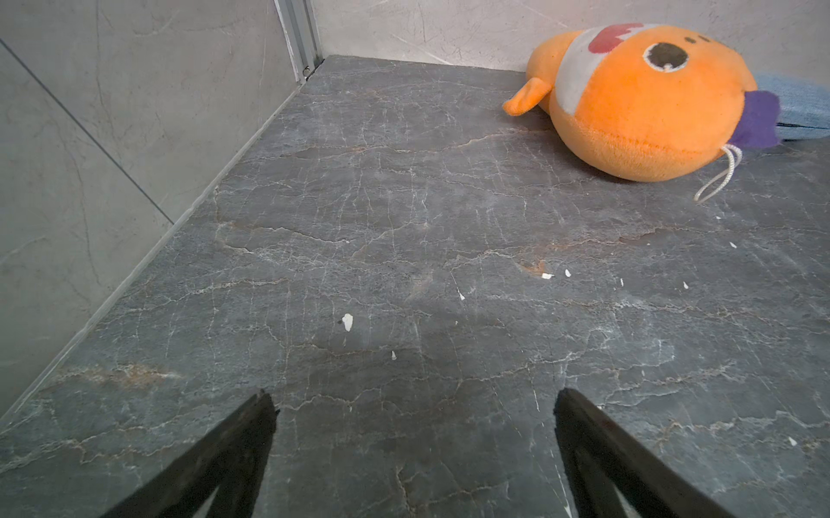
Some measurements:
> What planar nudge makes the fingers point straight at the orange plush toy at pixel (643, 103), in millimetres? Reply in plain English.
The alignment correction needed for the orange plush toy at pixel (643, 103) in the tool frame is 139 millimeters right and 82 millimeters up.
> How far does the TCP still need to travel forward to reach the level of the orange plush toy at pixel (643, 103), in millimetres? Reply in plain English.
Measured along the approach axis, the fingertips are short of the orange plush toy at pixel (643, 103) by 131 millimeters.
